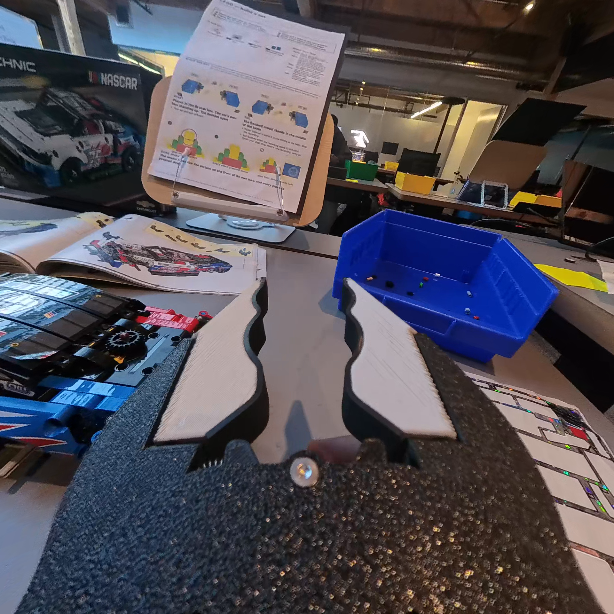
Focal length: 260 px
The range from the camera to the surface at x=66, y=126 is 52 centimeters.
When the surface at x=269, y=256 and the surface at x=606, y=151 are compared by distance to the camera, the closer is the surface at x=269, y=256.
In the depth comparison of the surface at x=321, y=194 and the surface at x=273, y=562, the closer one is the surface at x=273, y=562.
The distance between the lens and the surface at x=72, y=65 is 47 centimeters.
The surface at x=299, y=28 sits 54 centimeters from the camera.
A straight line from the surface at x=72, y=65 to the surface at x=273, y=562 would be 77 centimeters long.
